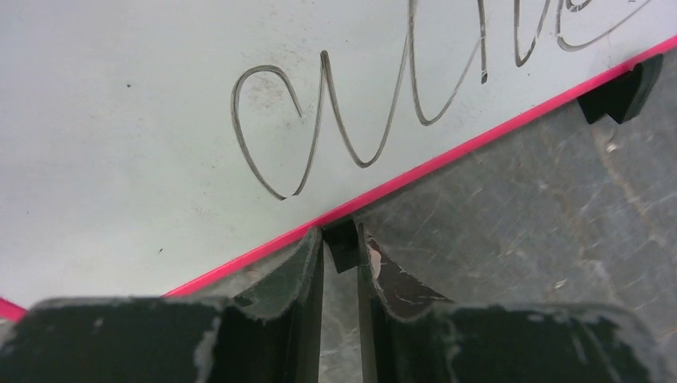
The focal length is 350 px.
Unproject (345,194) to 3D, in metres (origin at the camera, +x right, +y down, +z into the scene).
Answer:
(0.001, 0.001, 0.145)

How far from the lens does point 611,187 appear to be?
7.25 inches

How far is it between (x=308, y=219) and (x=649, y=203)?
0.18 m

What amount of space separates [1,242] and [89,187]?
1.17 inches

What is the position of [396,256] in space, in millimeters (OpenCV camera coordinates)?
(26, 32, 175)

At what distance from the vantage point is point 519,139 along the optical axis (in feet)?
0.59

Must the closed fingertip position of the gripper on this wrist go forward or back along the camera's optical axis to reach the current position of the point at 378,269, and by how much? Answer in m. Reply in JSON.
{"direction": "back", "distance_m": 0.052}

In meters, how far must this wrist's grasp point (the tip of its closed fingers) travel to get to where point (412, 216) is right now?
0.05

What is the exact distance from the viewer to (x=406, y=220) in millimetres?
175

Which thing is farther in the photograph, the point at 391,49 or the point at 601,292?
the point at 601,292

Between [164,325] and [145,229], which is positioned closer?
[164,325]

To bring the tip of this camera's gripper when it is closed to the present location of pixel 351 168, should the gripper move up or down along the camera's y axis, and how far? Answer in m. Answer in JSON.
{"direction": "up", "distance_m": 0.028}

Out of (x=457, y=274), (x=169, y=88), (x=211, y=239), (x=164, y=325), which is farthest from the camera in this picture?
(x=457, y=274)

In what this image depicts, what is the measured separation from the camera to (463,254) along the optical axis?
17.7 cm

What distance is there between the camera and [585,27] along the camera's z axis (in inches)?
5.54

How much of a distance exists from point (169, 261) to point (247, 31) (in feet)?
0.29

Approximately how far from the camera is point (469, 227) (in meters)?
0.18

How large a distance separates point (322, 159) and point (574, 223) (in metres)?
0.14

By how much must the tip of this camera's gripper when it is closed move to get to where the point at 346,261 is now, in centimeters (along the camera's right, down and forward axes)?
(0.3, 1.4, 1.3)

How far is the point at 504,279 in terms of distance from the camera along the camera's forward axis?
7.02 inches

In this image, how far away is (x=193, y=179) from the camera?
0.12 meters

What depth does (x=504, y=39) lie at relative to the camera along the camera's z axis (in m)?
0.13

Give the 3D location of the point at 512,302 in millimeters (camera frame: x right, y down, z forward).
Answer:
(88, 57, 178)

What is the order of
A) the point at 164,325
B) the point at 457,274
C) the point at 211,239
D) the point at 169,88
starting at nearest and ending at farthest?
the point at 164,325, the point at 169,88, the point at 211,239, the point at 457,274

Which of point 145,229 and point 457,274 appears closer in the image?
point 145,229

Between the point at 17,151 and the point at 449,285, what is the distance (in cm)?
17.6

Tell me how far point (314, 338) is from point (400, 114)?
8.5cm
